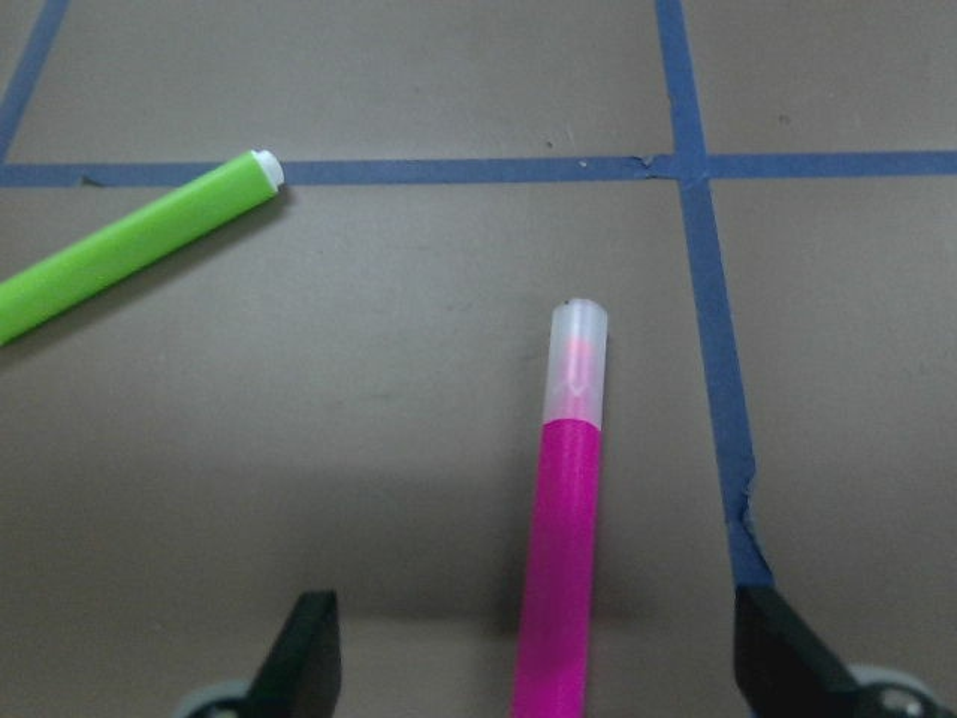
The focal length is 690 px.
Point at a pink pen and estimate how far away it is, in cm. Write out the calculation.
Location: (557, 605)
Endpoints: (534, 507), (595, 512)
Size in pixels = sqrt((595 - 534)^2 + (512 - 507)^2) = 61 px
Actual size: about 1.5 cm
Depth = focal length * actual size / size in pixels = 690 * 1.5 / 61 = 17.0 cm
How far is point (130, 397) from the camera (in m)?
0.20
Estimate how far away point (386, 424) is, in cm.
19.2
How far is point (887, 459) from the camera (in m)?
0.18
